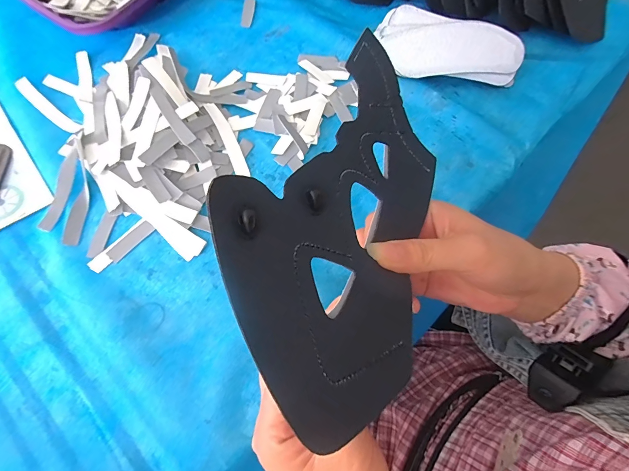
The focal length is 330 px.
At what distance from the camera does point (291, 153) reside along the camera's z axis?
1.084 feet

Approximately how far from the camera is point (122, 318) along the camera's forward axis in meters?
0.27

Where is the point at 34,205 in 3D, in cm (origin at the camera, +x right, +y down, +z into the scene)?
(-26.7, -2.9, 31.2)

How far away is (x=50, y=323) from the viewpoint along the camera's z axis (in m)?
0.28

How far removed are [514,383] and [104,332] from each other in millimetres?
405

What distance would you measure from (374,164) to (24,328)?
0.31 metres

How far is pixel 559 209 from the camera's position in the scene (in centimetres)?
181.1

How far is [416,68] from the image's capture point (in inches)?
13.78

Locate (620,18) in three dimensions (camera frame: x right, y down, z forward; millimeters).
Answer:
(370, -263, 396)

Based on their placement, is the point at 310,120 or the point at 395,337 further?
the point at 310,120

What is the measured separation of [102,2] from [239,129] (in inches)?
10.16

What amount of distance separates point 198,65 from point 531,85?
0.38 m

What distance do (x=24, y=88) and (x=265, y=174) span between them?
285 millimetres

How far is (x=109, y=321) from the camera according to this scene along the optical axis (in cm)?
27.0

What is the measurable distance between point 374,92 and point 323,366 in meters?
0.17

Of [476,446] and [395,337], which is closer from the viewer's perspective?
[395,337]

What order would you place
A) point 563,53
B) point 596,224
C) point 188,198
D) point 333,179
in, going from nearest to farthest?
point 333,179 → point 188,198 → point 563,53 → point 596,224

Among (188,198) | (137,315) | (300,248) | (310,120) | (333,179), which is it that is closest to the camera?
(300,248)

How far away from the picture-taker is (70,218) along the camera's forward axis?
1.007ft

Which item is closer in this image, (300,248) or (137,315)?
(300,248)

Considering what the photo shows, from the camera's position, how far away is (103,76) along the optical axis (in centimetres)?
36.3

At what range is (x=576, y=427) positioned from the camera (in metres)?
0.21

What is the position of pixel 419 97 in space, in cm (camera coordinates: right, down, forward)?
(11.3, -14.8, 35.2)
